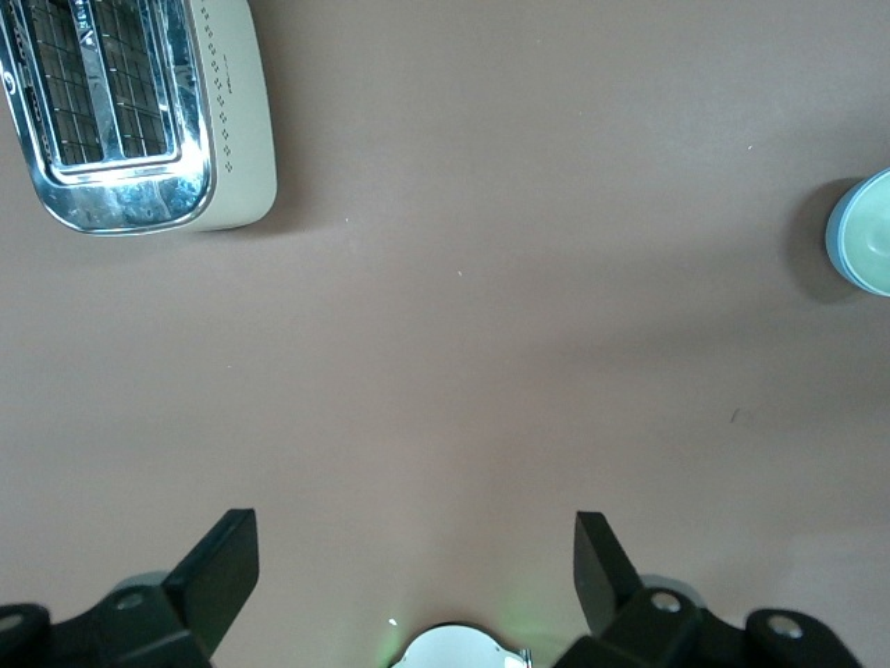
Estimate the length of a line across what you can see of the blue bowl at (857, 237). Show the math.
Actual size ≈ 10.4 cm
Edge pixels: (858, 185), (858, 285)
Apparent size = 285 − 185 = 100 px
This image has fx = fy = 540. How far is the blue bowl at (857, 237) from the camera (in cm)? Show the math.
Depth = focal length × actual size ÷ apparent size = 540 × 10.4 ÷ 100 = 56.2 cm
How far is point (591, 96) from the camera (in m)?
0.568
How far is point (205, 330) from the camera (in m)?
0.636
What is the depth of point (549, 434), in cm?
65.7
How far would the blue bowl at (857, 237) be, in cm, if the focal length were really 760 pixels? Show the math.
Depth = focal length × actual size ÷ apparent size = 760 × 10.4 ÷ 100 = 79.0 cm
